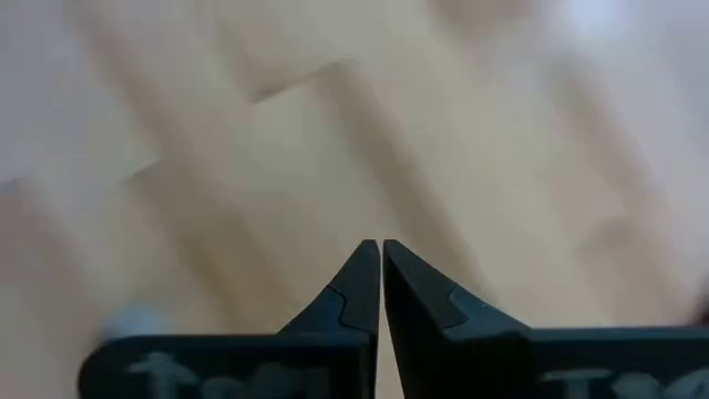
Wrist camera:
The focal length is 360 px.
**camera to pixel 299,28 distance pls
[inches]**
Roughly 6.1 inches.

**Between pixel 268,36 and pixel 585,234, what's the distance in inches?**
Estimated: 6.8 inches.

**the depth at pixel 268,36 in inches?**
Roughly 6.0 inches.

